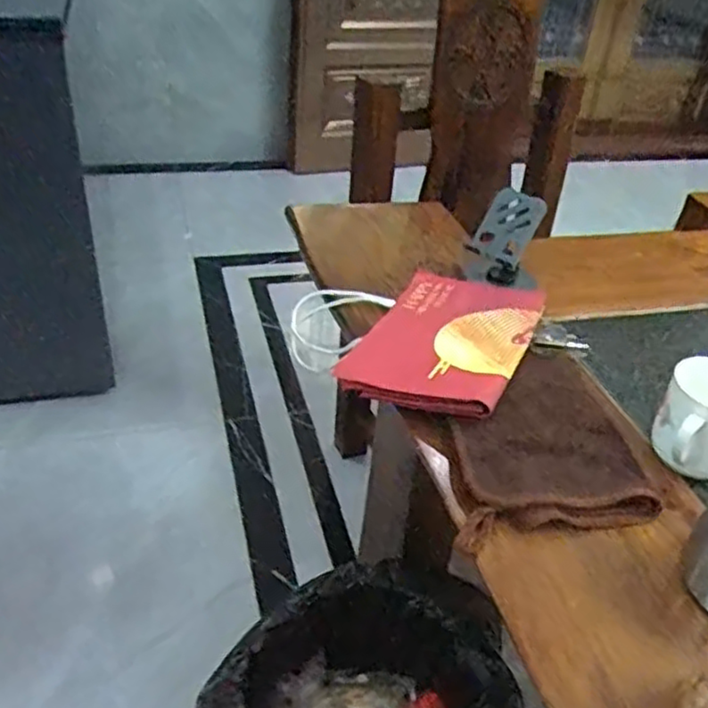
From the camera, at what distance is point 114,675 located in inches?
43.82

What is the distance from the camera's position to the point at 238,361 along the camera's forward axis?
1.701 meters

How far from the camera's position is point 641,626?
463mm

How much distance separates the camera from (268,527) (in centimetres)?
134.2

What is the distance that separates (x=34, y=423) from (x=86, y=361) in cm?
16.9

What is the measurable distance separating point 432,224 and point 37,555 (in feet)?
3.027

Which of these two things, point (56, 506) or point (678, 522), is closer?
point (678, 522)

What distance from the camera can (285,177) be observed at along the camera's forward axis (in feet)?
8.177

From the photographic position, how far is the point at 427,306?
0.734 metres

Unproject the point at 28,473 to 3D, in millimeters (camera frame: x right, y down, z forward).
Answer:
(-640, 234, 1402)

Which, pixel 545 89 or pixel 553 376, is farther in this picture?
pixel 545 89

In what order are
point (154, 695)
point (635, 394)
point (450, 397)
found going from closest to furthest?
1. point (450, 397)
2. point (635, 394)
3. point (154, 695)

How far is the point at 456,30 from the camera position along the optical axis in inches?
44.05

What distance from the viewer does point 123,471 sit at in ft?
4.721

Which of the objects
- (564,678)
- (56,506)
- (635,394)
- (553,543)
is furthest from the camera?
(56,506)

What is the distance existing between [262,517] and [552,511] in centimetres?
92.2

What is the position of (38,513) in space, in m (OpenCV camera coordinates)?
(-0.591, 0.298, 1.337)

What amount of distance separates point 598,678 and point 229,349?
137.8 centimetres

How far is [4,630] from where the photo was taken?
1.148 metres

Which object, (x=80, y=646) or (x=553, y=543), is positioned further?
(x=80, y=646)

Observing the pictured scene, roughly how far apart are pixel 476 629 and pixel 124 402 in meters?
1.007

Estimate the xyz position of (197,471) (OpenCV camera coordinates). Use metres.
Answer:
(-0.317, 0.237, 1.443)

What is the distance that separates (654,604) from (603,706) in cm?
9.4
